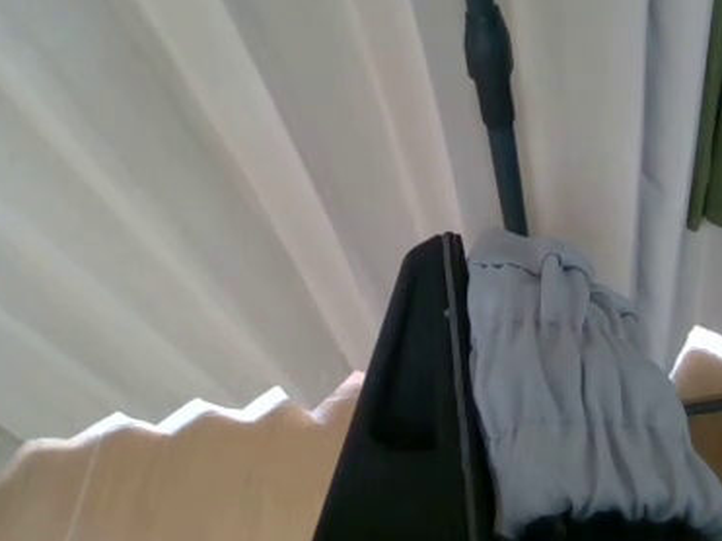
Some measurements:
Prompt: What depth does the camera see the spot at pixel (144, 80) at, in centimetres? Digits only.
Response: 73.8

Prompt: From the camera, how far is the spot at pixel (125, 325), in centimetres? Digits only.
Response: 112.6

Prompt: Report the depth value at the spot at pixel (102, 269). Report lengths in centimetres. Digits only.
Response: 100.2

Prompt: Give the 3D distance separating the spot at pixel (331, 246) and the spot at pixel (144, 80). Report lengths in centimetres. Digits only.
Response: 34.6

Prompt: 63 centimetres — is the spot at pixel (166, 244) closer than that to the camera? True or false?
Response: false

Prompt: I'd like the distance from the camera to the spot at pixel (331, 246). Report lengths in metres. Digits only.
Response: 0.960

